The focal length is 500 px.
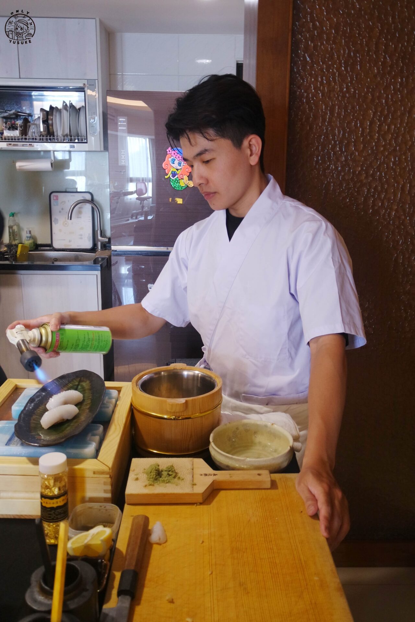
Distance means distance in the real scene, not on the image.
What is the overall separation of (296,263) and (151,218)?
6.11 ft

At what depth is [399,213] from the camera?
1.61m

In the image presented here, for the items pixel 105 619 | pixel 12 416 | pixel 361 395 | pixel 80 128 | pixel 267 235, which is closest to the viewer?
pixel 105 619

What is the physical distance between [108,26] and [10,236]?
5.11ft

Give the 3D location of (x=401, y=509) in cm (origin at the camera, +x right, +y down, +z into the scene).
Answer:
(72, 74, 184)

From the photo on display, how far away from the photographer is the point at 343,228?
1621 mm

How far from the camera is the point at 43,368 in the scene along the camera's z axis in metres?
3.23

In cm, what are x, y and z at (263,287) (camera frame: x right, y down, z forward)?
(15, -6, 130)

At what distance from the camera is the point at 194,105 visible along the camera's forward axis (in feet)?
4.00

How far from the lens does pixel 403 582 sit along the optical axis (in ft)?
5.93

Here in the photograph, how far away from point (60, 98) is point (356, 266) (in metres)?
2.55

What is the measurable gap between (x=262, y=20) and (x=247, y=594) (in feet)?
4.96

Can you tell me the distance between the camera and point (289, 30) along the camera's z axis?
1488mm

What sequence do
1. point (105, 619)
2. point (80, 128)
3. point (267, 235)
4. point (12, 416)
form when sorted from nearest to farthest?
point (105, 619) < point (12, 416) < point (267, 235) < point (80, 128)

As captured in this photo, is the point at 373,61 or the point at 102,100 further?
the point at 102,100

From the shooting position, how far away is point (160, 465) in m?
0.85

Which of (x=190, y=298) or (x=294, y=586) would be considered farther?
(x=190, y=298)

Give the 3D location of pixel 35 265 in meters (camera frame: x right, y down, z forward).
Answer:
(-1.04, -0.27, 2.99)

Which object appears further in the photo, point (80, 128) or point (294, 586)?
point (80, 128)

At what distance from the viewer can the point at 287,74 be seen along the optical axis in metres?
1.52

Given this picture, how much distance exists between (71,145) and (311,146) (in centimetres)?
204

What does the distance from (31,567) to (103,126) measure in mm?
3100

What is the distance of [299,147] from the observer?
5.18ft
